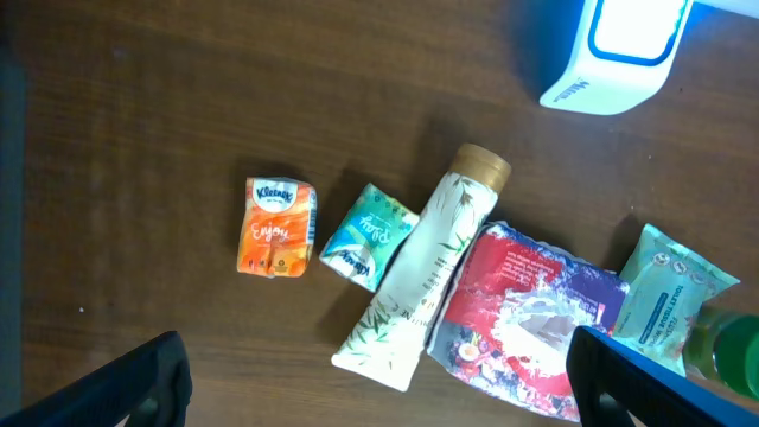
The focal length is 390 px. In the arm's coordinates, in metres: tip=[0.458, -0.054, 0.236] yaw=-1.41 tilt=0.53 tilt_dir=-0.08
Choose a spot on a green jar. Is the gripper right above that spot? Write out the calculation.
Green jar: at (735, 357)
Going straight down, the gripper lands at: (342, 270)
Offset right in the picture ~ 0.305 m
Offset up in the picture ~ -0.065 m
Picture right, in the arm's axes = (cos(yaw), sin(yaw)) = (cos(-1.41), sin(-1.41)) = (0.160, -0.987)
Picture up, in the arm's axes = (-sin(yaw), cos(yaw)) = (0.987, 0.160)
Move = offset right * picture right + offset up * picture up = 0.305 * (0.160, -0.987) + (-0.065) * (0.987, 0.160) = (-0.015, -0.311) m
Goal = tip + move = (0.458, -0.054) + (-0.015, -0.311) = (0.443, -0.365) m
Distance to move = sqrt((-0.015)**2 + (-0.311)**2) = 0.311 m
Lined up (within 0.02 m)? 0.311 >= 0.02, so no
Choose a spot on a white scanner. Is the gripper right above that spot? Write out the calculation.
White scanner: at (617, 53)
Going straight down, the gripper lands at: (342, 270)
Offset right in the picture ~ 0.215 m
Offset up in the picture ~ 0.175 m
Picture right, in the arm's axes = (cos(yaw), sin(yaw)) = (cos(-1.41), sin(-1.41)) = (0.160, -0.987)
Picture up, in the arm's axes = (-sin(yaw), cos(yaw)) = (0.987, 0.160)
Move = offset right * picture right + offset up * picture up = 0.215 * (0.160, -0.987) + 0.175 * (0.987, 0.160) = (0.207, -0.184) m
Goal = tip + move = (0.458, -0.054) + (0.207, -0.184) = (0.665, -0.238) m
Distance to move = sqrt(0.207**2 + (-0.184)**2) = 0.277 m
Lined up (within 0.02 m)? 0.277 >= 0.02, so no
